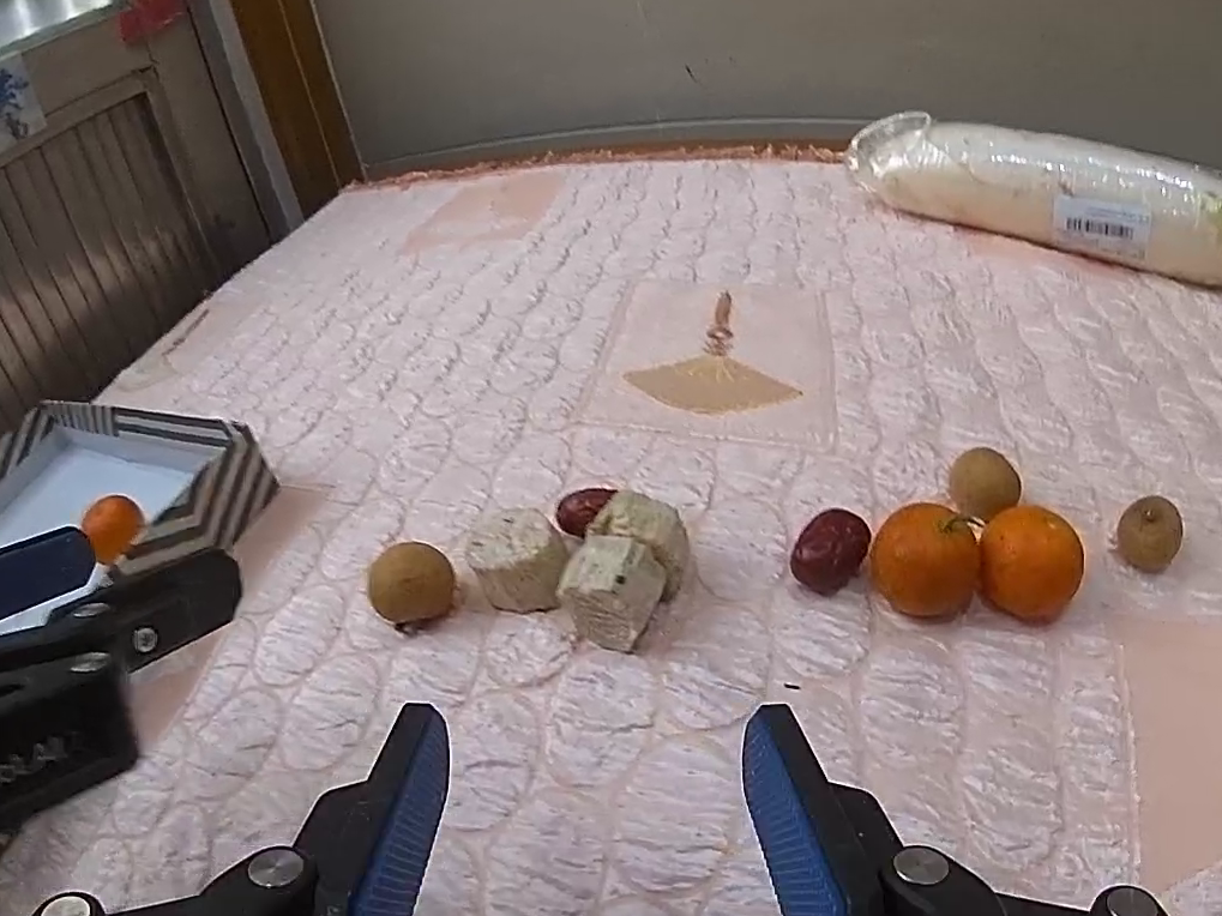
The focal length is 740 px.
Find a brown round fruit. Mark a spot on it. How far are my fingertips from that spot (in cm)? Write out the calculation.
Where the fingertips would meet: at (588, 741), depth ≈ 12.9 cm
Brown round fruit: at (411, 583), depth ≈ 22.5 cm
Ahead = object depth - fingertip depth = 22.5 - 12.9 = 9.6 cm
Right of the fingertips ≈ -5.4 cm
Down from the fingertips ≈ -2.2 cm
Distance = √(ahead² + right² + down²) = √(9.6² + (-5.4)² + (-2.2)²) = 11.2 cm
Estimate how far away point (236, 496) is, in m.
0.29
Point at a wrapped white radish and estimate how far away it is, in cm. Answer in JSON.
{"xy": [1095, 209], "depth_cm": 30.7}
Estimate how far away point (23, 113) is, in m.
0.42
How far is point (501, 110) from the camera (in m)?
0.71
